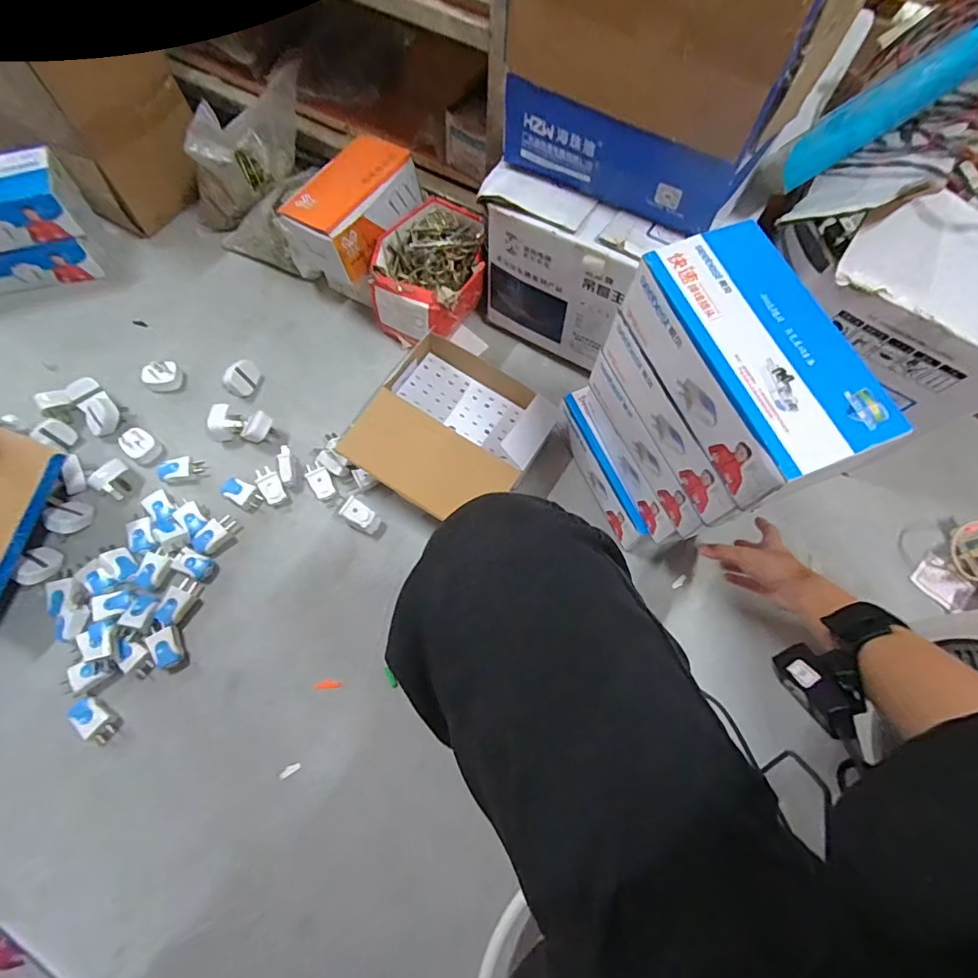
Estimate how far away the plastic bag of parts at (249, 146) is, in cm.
82.2
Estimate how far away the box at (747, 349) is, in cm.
42.3
